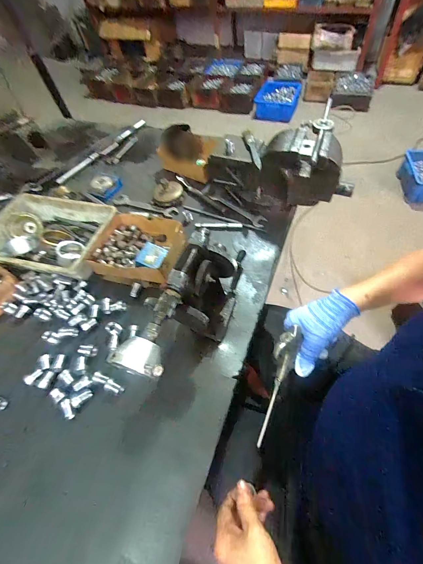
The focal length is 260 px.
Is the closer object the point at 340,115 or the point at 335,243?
the point at 335,243

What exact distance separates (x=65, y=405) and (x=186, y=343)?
7.36 inches

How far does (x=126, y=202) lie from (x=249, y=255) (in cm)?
36.1

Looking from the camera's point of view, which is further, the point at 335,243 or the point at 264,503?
the point at 335,243

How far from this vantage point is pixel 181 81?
2.290 meters

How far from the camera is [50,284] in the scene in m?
0.551

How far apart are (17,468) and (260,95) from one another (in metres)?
2.594

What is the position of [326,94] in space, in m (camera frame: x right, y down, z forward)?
(1.035, -1.688, 2.054)

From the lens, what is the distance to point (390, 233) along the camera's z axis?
4.149 feet

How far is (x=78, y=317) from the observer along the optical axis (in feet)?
1.661

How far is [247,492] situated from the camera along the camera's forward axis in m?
0.365

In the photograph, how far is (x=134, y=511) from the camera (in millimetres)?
369

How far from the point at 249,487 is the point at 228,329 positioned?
209 millimetres

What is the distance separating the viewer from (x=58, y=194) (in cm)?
68.3

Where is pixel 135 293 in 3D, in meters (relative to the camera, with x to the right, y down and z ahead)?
(-0.140, 0.016, 0.525)

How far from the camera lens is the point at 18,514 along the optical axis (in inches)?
15.08

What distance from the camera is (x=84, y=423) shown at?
42.3cm

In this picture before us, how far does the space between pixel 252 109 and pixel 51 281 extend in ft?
7.464

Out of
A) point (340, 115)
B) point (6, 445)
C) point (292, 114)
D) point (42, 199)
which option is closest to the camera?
point (6, 445)

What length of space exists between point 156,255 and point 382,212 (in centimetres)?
133.7

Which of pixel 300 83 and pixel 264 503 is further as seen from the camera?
pixel 300 83

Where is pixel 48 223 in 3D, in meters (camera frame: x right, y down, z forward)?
(-0.381, -0.147, 0.652)

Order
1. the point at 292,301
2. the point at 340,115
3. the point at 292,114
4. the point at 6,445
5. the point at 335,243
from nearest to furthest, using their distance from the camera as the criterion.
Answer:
the point at 6,445
the point at 292,301
the point at 335,243
the point at 340,115
the point at 292,114
